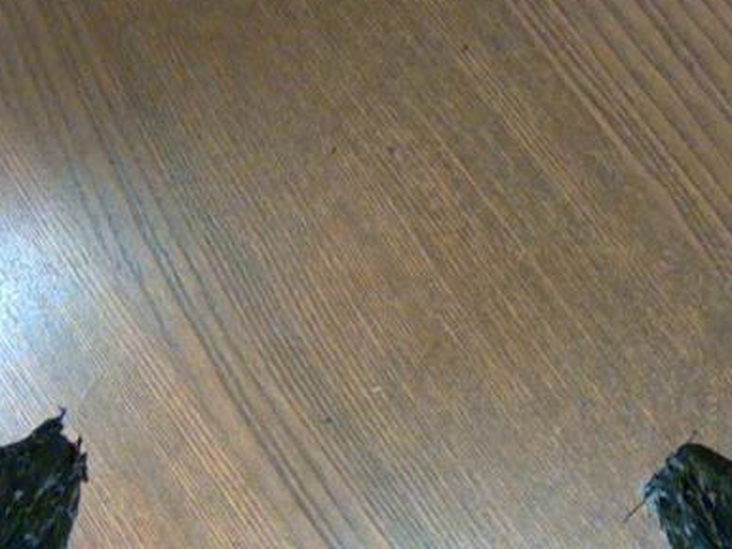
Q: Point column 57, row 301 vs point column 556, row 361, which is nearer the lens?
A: point column 556, row 361
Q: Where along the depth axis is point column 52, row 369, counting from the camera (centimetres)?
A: about 24 centimetres
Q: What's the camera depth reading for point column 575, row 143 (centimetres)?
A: about 20 centimetres
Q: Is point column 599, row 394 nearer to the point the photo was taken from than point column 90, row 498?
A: yes
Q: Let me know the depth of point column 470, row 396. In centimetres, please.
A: about 21 centimetres
